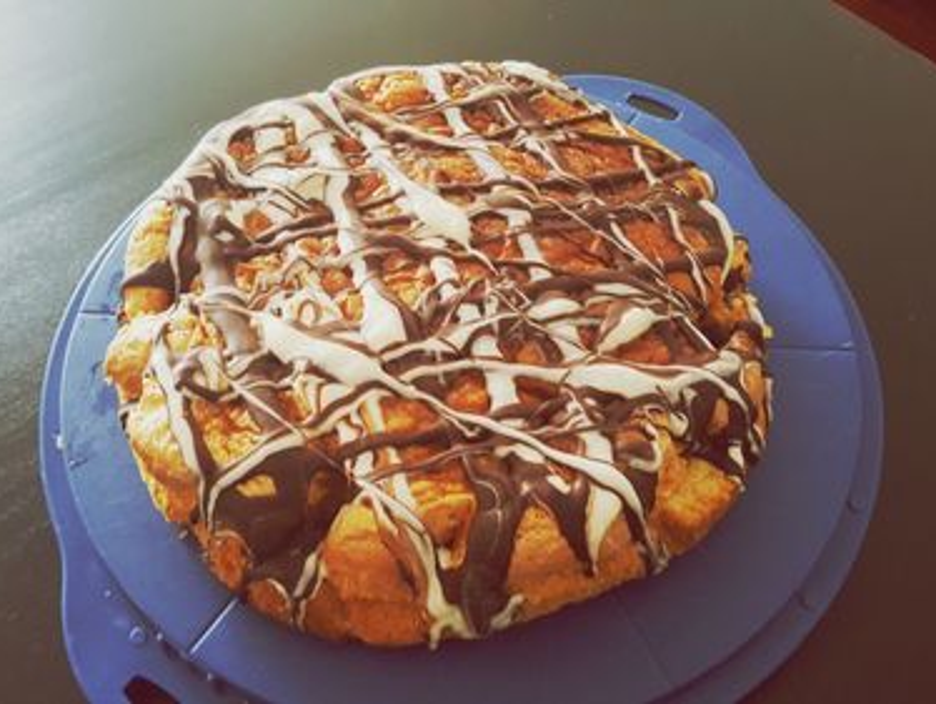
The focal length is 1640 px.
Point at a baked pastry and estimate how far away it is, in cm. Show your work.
Pixel: (436, 354)
Endpoints: (111, 354), (762, 354)
Span in pixels = 762 - 111 = 651 px
Actual span ~ 25.5 cm
Depth = focal length * actual span / span in pixels = 1640 * 25.5 / 651 = 64.2 cm
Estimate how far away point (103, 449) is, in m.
0.676
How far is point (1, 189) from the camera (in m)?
0.813
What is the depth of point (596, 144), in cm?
73.1
